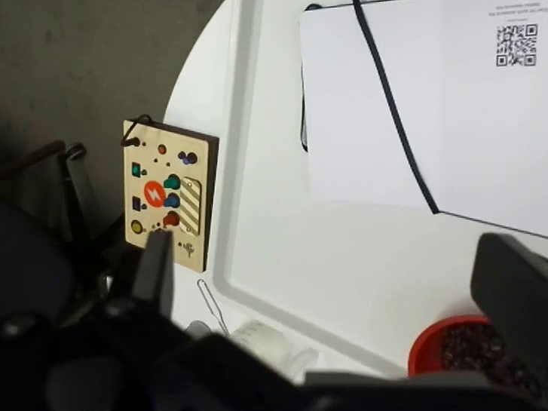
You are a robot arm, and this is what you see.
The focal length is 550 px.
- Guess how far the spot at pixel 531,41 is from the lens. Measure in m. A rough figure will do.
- 0.5m
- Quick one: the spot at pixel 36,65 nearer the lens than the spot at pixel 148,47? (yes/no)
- no
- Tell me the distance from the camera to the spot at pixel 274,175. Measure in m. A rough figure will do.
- 0.7m
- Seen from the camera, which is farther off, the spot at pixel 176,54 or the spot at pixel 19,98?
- the spot at pixel 19,98
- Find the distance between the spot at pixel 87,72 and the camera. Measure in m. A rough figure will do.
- 1.9m
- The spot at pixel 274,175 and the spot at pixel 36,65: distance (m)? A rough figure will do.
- 1.6m
